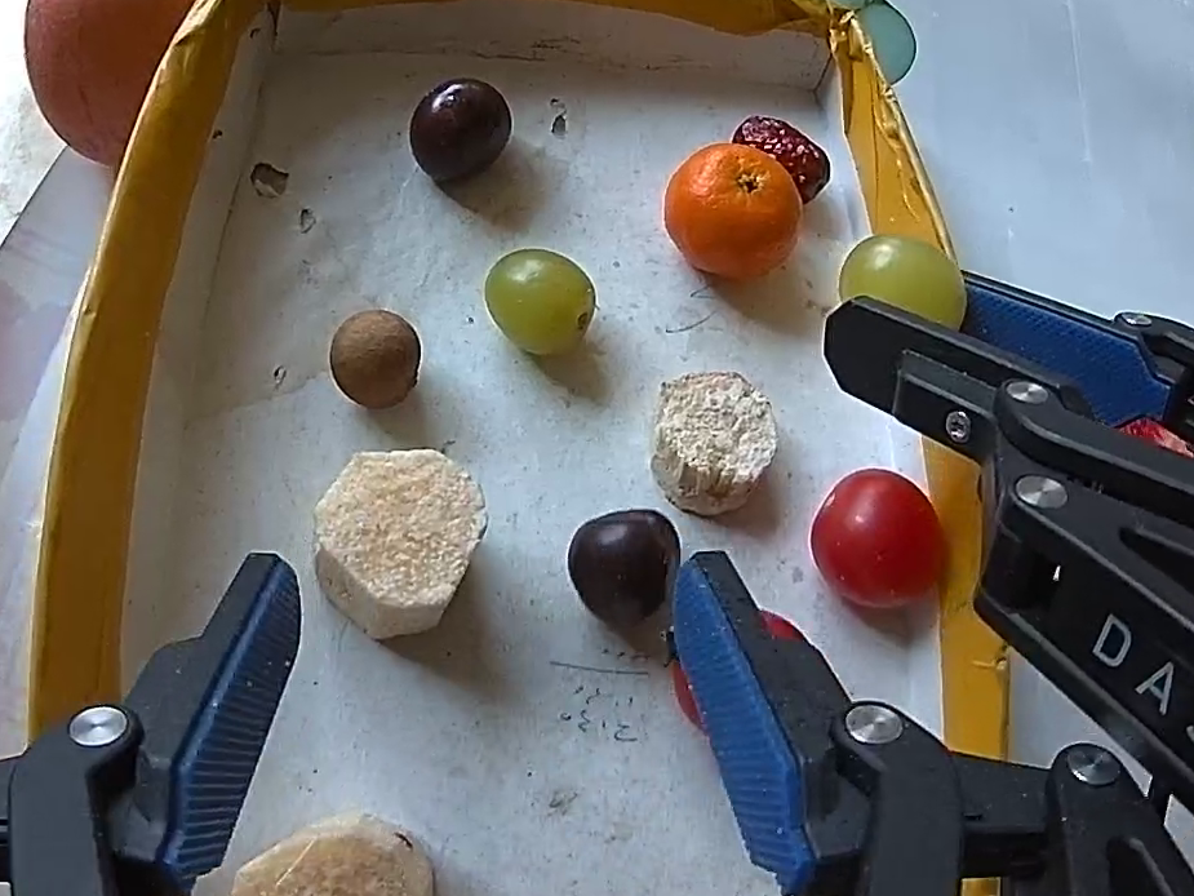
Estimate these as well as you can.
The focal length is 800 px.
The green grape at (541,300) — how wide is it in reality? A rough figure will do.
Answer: 3 cm.
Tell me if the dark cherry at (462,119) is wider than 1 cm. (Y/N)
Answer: Y.
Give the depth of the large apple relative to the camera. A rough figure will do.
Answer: 18 cm.
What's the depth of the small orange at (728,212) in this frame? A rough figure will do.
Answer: 19 cm.
